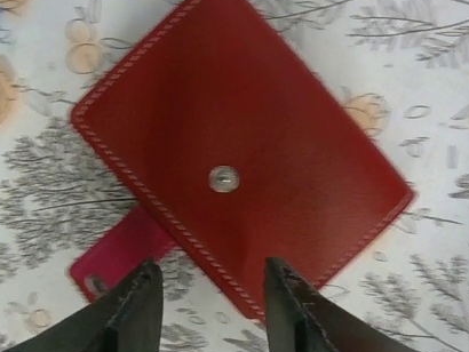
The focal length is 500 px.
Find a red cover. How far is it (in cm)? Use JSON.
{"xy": [212, 100], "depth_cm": 16.6}
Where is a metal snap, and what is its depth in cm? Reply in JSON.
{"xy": [225, 180], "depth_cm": 16.8}
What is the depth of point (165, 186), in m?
0.17
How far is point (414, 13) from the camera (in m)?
0.18
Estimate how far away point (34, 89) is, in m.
0.18
